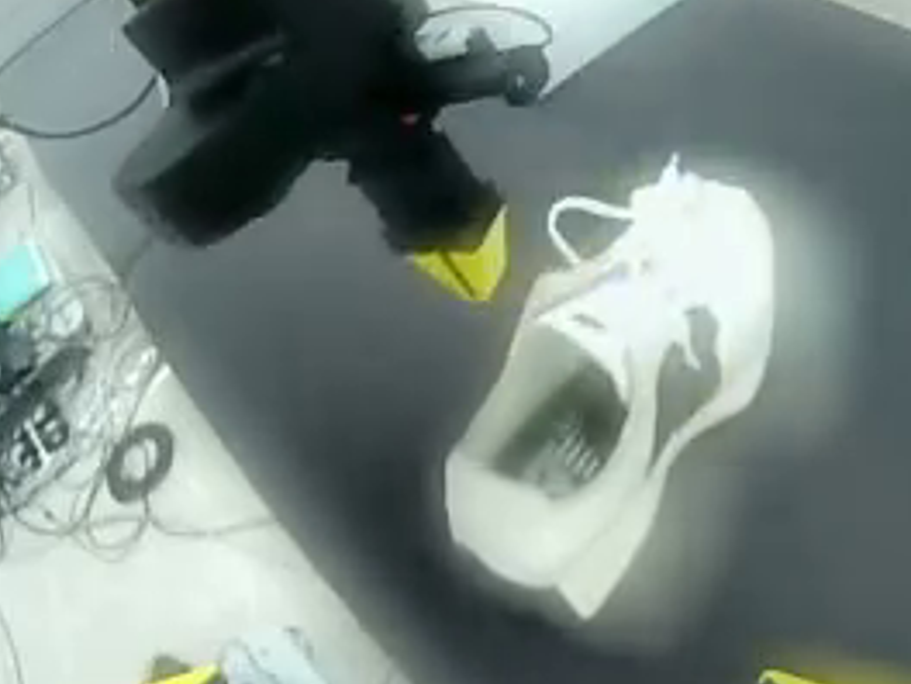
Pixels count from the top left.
Q: Sorting detections by x descending, would the shoe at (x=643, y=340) come before or after an object sitting exactly at the image centre?
A: Before
Q: If you stood where the camera is, facing the same way, which way, right or left, would you turn your head to look straight at the shoe?
A: Right
